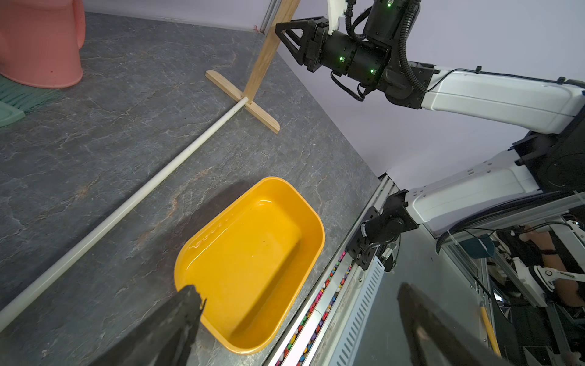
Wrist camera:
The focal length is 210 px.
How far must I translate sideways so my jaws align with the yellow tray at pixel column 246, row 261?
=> 8.3cm left
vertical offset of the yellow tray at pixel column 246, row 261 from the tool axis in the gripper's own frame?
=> 19.1cm down
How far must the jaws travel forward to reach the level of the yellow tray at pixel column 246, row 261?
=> 19.7cm
